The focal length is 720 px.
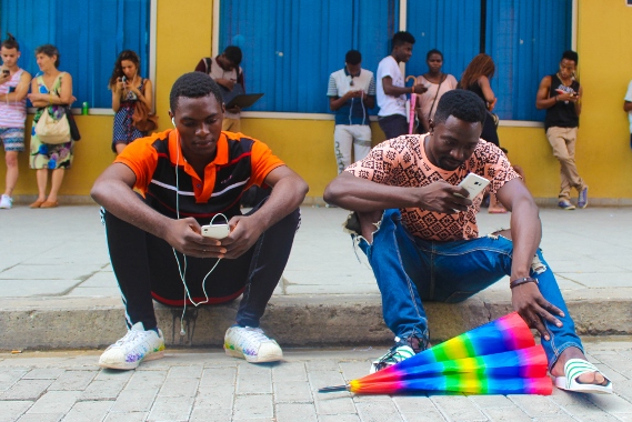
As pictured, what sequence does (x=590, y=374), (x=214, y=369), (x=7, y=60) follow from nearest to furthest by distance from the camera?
(x=590, y=374)
(x=214, y=369)
(x=7, y=60)

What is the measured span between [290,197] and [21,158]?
5.75 meters

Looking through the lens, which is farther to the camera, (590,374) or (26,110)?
(26,110)

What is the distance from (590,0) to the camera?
8392 millimetres

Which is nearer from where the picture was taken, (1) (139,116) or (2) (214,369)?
(2) (214,369)

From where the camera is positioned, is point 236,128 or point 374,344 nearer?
point 374,344

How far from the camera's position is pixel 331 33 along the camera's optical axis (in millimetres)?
8193

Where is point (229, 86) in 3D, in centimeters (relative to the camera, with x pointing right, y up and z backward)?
(-89, 128, -739)

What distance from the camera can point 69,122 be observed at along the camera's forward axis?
295 inches

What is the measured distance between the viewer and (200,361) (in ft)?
10.1

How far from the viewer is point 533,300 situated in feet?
8.87

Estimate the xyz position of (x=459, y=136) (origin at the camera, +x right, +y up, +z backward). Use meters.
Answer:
(0.58, 0.30, -2.92)

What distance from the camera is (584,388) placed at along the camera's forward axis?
2466 millimetres

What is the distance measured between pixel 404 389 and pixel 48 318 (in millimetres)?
1660

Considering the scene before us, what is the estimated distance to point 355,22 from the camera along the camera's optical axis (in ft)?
26.9

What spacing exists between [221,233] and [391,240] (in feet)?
2.45

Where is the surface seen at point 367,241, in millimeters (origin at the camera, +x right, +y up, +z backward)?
(220, -131, -3093)

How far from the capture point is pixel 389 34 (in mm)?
8269

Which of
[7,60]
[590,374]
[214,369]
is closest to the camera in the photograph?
[590,374]

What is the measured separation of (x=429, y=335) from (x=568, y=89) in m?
5.89

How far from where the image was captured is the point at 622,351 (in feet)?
10.5

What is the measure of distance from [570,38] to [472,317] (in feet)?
20.3

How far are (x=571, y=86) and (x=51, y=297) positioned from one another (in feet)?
21.6
